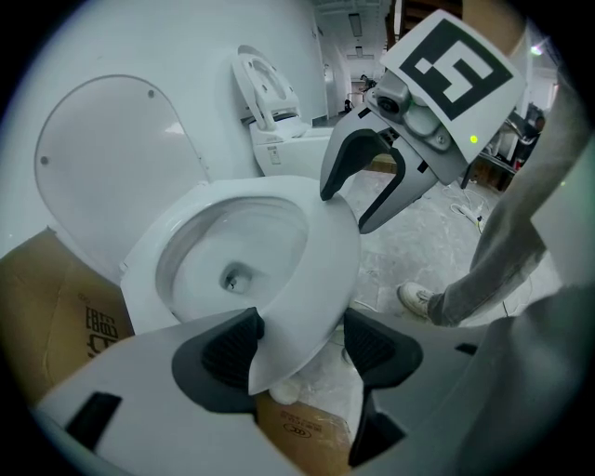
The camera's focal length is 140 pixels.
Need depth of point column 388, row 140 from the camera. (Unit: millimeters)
99 millimeters

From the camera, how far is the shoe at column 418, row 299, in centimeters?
39.2 centimeters

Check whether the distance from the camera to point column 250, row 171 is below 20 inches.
No

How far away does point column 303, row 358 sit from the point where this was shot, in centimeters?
7.4 centimeters

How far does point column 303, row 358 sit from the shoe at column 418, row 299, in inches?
21.5 inches

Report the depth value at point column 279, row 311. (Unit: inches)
3.8 inches

